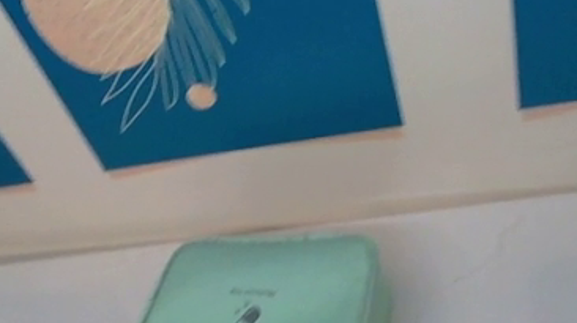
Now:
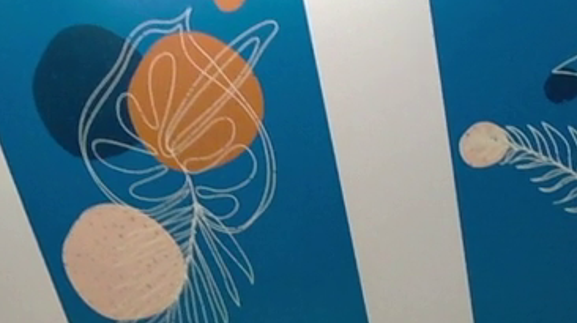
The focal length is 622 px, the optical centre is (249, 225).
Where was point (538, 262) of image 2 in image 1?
out of view
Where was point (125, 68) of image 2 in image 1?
out of view
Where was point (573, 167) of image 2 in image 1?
out of view
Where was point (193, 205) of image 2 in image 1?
out of view
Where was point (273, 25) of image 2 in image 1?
out of view
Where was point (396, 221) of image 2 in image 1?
out of view
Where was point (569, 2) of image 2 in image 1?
out of view
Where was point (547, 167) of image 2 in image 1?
out of view
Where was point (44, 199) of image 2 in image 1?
out of view
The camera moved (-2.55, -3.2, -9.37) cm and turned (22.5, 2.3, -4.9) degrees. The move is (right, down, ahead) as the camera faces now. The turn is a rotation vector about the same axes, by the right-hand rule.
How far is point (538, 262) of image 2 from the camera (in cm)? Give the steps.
In image 1: out of view, so can't triangulate
Estimated depth ≈ 69.6 cm
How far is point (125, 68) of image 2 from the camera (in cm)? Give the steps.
In image 1: out of view, so can't triangulate
Estimated depth ≈ 71.2 cm
